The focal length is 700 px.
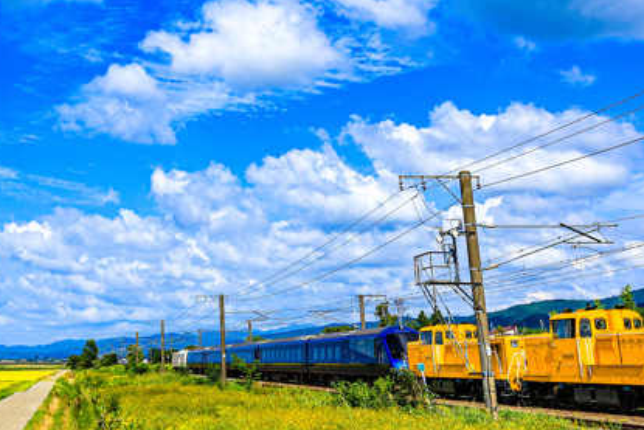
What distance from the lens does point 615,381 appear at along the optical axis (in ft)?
105

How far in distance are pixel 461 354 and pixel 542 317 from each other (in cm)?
457

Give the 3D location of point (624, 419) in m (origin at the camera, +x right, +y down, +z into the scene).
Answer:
(9.62, 6.71, 28.97)

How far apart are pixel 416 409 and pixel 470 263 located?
516 cm

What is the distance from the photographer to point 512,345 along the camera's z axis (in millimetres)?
37451

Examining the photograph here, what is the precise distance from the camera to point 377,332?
47.8 meters

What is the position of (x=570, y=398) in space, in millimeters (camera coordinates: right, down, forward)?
(9896, 7594, 35864)

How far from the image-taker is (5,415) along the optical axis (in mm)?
45669

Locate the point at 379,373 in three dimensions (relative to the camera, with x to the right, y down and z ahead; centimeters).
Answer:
(263, 928, 4644)

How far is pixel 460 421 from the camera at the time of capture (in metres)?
18.6

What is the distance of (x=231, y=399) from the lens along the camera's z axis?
102 ft

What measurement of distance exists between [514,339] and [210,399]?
589 inches

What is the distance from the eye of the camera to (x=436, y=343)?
142 ft

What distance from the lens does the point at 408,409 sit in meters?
26.5

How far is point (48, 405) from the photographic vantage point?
180 feet

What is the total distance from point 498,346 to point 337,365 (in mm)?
15518
